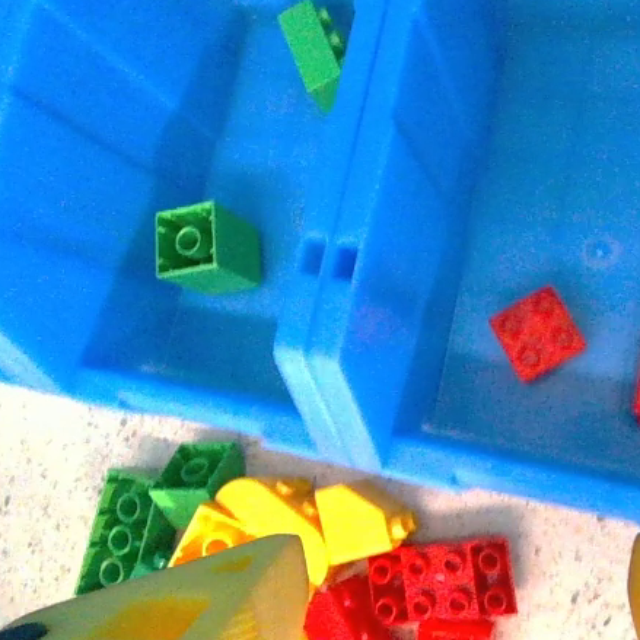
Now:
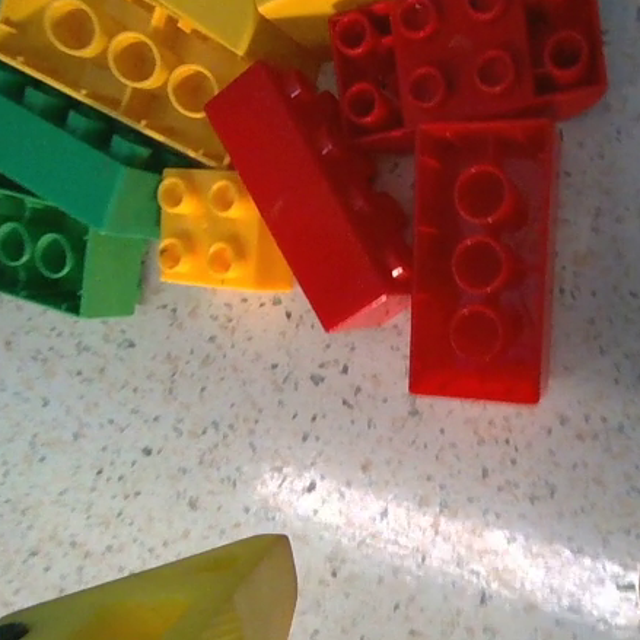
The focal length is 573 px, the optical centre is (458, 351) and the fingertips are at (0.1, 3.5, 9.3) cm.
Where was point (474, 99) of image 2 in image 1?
[447, 615]
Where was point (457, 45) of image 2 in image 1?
[437, 583]
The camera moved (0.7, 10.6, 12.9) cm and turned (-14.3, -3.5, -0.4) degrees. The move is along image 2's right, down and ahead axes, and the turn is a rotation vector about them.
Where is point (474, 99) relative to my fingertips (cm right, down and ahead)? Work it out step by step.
Same point in image 1: (447, 615)
Lens distortion: small
Corrected for the turn = (447, 615) rotated by (14.3, 3.5, 0.4) degrees = (480, 457)
Shift in y = 457 - 99 = 358 px
Pixels from centre = 457 - 351 = 106 px
Depth = (focal length * move down - pixels from centre * move ahead) / shift = (573 * 10.6 - 106 * 12.9) / 358 = (6073.8 - 1367.4) / 358 = 4706.4 / 358 = 13.1 cm
Right of the camera = (x - centre x) * depth / focal length = (474 - 458) * 13.1 / 573 = 0.4 cm
Down from the camera = (y - centre y) * depth / focal length = (99 - 351) * 13.1 / 573 = -5.8 cm
From the fingertips = (right, down, depth) - fingertips = (0.4, -5.8, 13.1) - (0.1, 3.5, 9.3) = (0.3, -9.3, 3.8) cm
If I closed now, would that point be between the fingertips? no
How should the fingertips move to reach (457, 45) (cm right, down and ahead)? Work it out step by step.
Same point in image 1: (437, 583)
Lens distortion: small
Corrected for the turn = (437, 583) rotated by (14.3, 3.5, 0.4) degrees = (471, 429)
Shift in y = 429 - 45 = 384 px
Pixels from centre = 429 - 351 = 78 px
Depth = (focal length * move down - pixels from centre * move ahead) / shift = (573 * 10.6 - 78 * 12.9) / 384 = (6073.8 - 1006.2) / 384 = 5067.6 / 384 = 13.2 cm
Right of the camera = (x - centre x) * depth / focal length = (457 - 458) * 13.2 / 573 = 0.0 cm
Down from the camera = (y - centre y) * depth / focal length = (45 - 351) * 13.2 / 573 = -7.0 cm
From the fingertips = (right, down, depth) - fingertips = (0.0, -7.0, 13.2) - (0.1, 3.5, 9.3) = (-0.1, -10.5, 3.9) cm
If I closed now, would that point be between the fingertips? no
